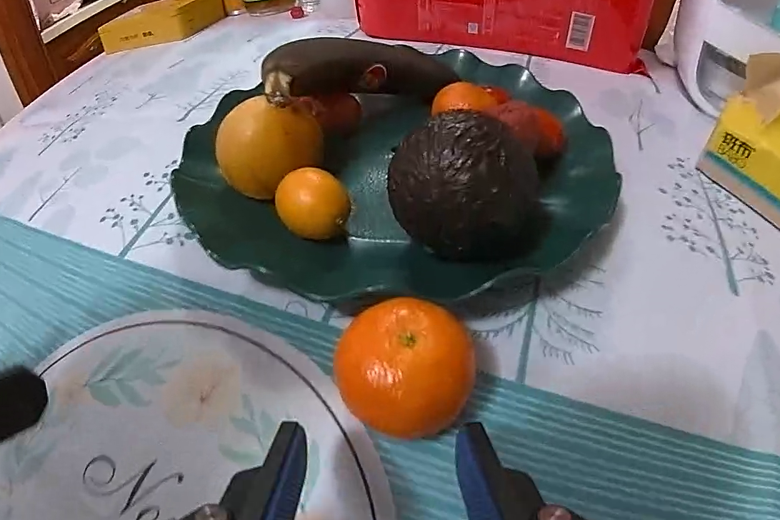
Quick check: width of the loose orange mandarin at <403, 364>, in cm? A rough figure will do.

4 cm

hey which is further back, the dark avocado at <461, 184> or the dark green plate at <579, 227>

The dark green plate

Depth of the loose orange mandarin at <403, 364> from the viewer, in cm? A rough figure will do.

13 cm

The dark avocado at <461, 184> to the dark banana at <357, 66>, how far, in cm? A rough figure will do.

13 cm

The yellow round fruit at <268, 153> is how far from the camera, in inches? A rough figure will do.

7 in

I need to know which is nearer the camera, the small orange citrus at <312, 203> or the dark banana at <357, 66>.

The small orange citrus

